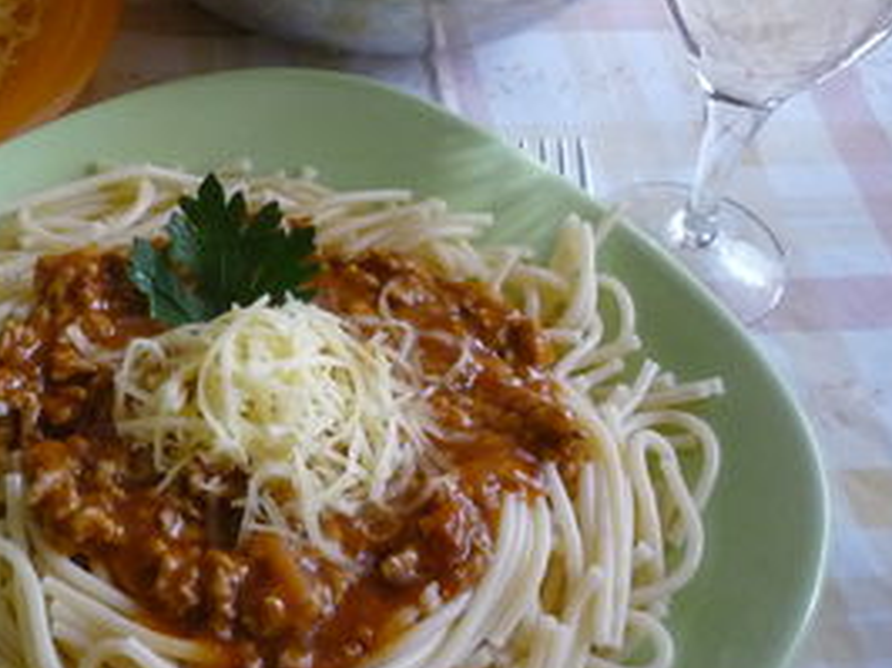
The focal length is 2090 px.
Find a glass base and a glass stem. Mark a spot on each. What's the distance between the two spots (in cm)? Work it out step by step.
Glass base: at (719, 256), depth ≈ 59.6 cm
Glass stem: at (715, 166), depth ≈ 59.7 cm
Offset across the image ≈ 2.6 cm
Depth offset = 59.7 − 59.6 = 0.1 cm
Distance = √(offset across the image² + depth offset²) = √(2.6² + 0.1²) = 2.6 cm
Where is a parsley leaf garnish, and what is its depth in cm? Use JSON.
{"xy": [223, 256], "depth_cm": 52.9}
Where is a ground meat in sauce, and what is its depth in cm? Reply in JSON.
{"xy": [196, 508], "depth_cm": 49.9}
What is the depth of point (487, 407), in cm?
52.2
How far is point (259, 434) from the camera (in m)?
0.494
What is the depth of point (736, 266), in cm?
59.5
